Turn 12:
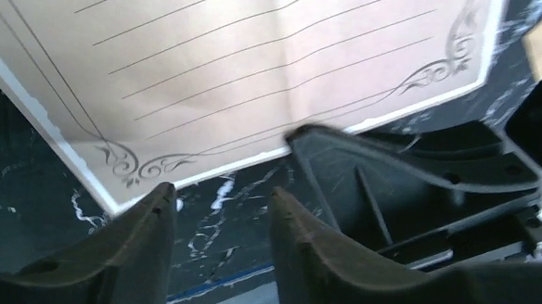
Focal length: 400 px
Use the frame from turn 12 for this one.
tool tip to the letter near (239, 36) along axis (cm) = 5
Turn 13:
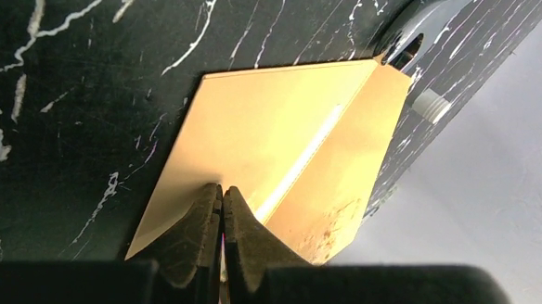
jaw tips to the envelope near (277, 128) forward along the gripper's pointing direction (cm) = 2
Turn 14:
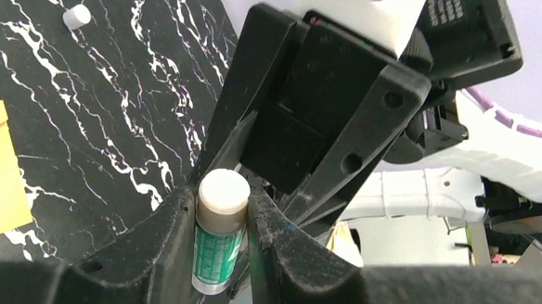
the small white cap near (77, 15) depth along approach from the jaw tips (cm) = 28
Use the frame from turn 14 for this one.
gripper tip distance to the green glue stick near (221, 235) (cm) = 2
